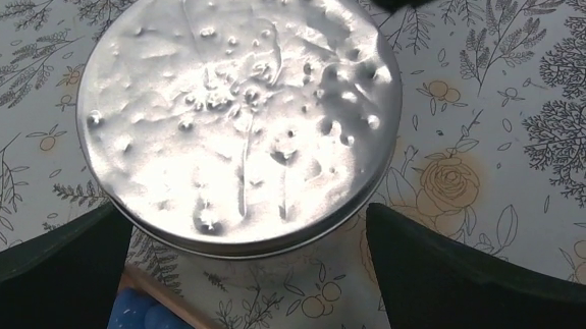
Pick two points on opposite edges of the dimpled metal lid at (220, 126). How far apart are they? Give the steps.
Actual size ~ 8.0 cm
Endpoints: (118, 206), (365, 14)
Size in pixels = sqrt((365 - 118)**2 + (206 - 14)**2) = 313 px
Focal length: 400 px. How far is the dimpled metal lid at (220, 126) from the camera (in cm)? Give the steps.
Distance from the camera = focal length * actual size / size in pixels = 400 * 8.0 / 313 = 10.2 cm
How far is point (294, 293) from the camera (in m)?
0.176
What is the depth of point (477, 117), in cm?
20.1
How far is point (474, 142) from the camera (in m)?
0.196
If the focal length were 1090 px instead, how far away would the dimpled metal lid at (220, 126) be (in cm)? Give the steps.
Distance from the camera = focal length * actual size / size in pixels = 1090 * 8.0 / 313 = 27.9 cm
